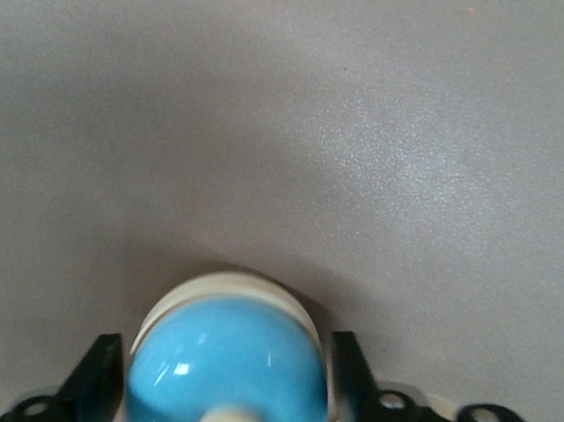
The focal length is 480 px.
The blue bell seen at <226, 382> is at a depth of 122 mm.
